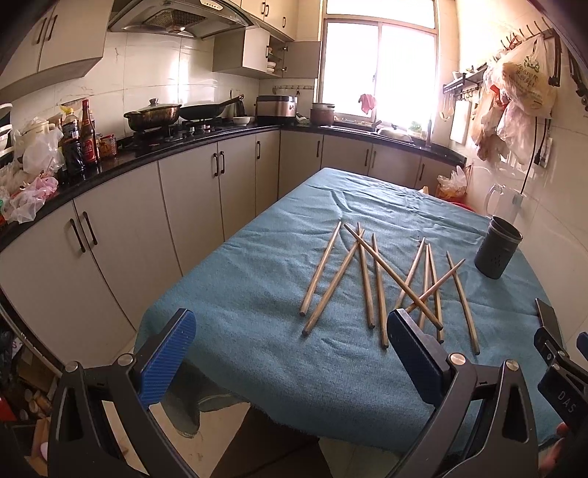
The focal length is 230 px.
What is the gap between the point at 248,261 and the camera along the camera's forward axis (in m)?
0.307

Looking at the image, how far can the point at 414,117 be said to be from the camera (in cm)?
163.9

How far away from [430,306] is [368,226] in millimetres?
208

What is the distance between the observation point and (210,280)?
0.889 feet

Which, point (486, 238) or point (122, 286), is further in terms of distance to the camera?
point (122, 286)

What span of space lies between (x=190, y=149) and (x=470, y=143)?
5.682 ft

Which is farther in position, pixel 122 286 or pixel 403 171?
pixel 403 171

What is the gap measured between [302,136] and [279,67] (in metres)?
0.999

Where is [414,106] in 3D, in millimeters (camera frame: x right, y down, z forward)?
(1144, -1292, 1585)

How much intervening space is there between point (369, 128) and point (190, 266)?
5.995 ft

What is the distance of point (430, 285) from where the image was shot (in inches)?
11.52

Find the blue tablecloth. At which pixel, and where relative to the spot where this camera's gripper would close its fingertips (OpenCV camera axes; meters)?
(257, 287), offset (-0.041, 0.017, 0.138)

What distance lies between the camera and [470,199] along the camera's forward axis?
1051mm

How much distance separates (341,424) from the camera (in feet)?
0.473

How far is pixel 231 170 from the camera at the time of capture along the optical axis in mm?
1248

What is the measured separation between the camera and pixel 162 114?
83.0cm

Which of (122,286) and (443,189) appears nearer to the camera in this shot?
(122,286)

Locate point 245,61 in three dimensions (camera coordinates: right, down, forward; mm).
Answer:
(-351, -1381, 1269)
